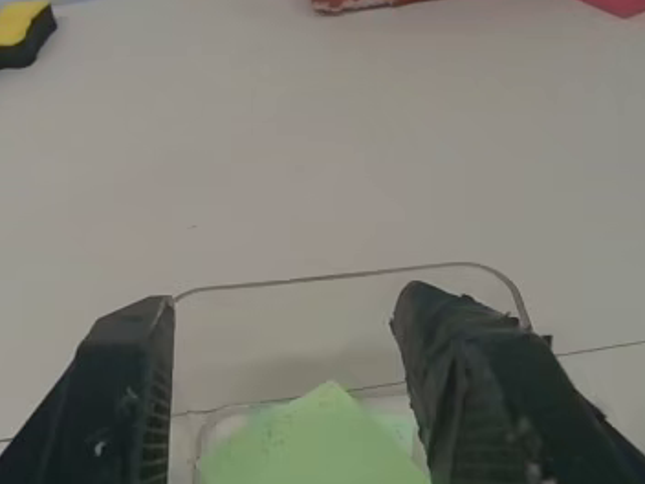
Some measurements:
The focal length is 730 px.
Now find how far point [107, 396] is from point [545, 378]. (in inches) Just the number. 1.7
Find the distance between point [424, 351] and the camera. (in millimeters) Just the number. 91
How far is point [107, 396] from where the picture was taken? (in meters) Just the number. 0.068
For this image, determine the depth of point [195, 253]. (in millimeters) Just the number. 312
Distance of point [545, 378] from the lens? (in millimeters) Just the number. 74
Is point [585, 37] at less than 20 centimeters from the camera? nope
